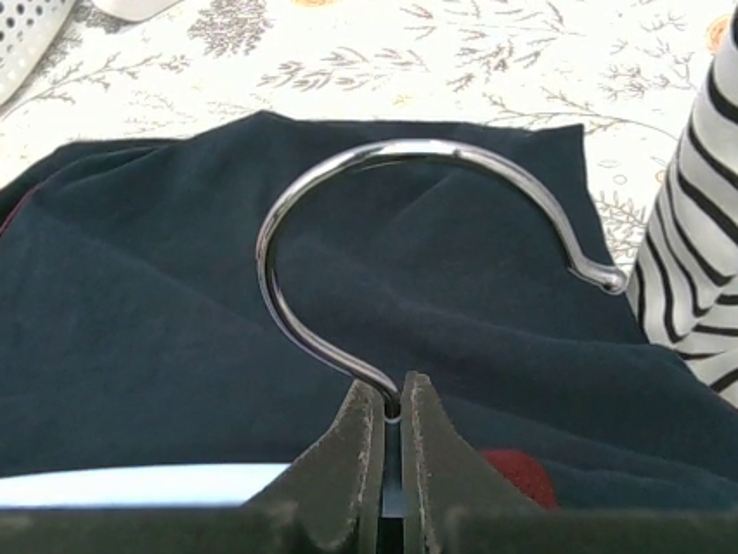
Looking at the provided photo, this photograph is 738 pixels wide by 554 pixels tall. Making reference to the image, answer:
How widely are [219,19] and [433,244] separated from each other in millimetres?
262

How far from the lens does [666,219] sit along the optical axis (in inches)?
8.82

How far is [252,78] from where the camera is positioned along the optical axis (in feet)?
1.41

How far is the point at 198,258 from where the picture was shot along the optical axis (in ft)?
1.01

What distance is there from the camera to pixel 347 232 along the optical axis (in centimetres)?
30.8

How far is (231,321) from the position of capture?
0.29 metres

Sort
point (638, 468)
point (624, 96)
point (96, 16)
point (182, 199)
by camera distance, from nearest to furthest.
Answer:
point (638, 468) < point (182, 199) < point (624, 96) < point (96, 16)

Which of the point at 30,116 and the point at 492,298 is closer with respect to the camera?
the point at 492,298

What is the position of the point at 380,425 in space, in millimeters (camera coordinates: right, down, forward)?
(2, 24, 110)

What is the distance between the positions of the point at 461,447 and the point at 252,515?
6.9cm

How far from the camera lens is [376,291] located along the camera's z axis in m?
0.28

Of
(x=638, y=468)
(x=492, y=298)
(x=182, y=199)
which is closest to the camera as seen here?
(x=638, y=468)

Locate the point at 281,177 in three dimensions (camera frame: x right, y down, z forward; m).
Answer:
(-0.041, -0.046, 0.323)

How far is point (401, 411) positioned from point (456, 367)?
0.445 ft

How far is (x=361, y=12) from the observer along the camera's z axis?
0.44m

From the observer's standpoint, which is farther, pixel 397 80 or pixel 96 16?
pixel 96 16

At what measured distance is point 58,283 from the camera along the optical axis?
1.001 ft

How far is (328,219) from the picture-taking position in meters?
0.31

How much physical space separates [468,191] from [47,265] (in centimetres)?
19.0

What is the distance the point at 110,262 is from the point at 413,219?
0.14 metres

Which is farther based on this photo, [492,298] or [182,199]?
[182,199]

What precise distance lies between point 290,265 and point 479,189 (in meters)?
0.09

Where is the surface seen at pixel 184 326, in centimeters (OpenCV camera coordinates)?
(-7.8, 2.1, 29.1)
